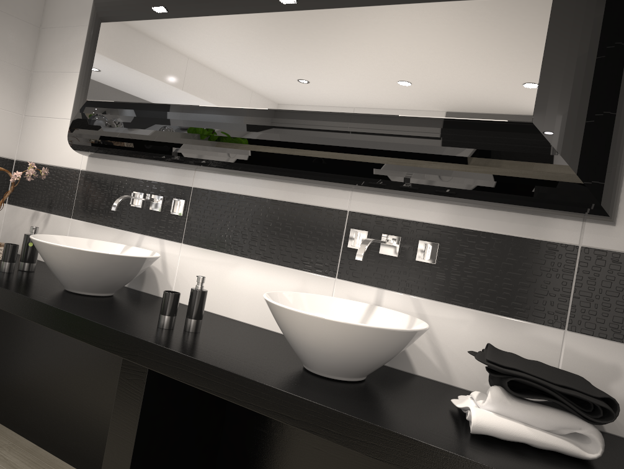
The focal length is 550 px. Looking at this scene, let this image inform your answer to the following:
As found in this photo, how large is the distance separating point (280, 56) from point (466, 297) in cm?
116

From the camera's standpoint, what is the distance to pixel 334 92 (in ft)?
6.58

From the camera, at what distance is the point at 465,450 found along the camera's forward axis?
134 cm

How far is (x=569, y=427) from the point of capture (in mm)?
1419

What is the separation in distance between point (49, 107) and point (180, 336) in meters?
2.07

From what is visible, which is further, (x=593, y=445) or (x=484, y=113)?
(x=484, y=113)

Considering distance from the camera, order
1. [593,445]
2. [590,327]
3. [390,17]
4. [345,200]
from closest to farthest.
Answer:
[593,445] → [590,327] → [390,17] → [345,200]

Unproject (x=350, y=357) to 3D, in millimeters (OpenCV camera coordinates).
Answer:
(117, 369, 1664)

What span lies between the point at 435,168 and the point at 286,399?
0.89m

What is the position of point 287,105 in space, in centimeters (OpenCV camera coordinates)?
(-9, -50, 210)

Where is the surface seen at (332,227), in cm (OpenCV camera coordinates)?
(9, -3, 226)

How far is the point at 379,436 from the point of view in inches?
54.8

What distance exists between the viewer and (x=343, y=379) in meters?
1.75

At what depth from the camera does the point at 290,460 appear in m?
2.05

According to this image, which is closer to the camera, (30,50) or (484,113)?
(484,113)

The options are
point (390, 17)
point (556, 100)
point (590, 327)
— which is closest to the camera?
point (556, 100)

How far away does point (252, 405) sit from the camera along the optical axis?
5.22ft

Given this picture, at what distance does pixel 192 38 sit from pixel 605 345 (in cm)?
199

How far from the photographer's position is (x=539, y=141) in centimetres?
164

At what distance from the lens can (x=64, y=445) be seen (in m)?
2.68

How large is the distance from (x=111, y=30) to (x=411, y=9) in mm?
1556

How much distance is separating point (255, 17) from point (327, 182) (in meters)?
0.74

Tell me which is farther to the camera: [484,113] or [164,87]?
[164,87]
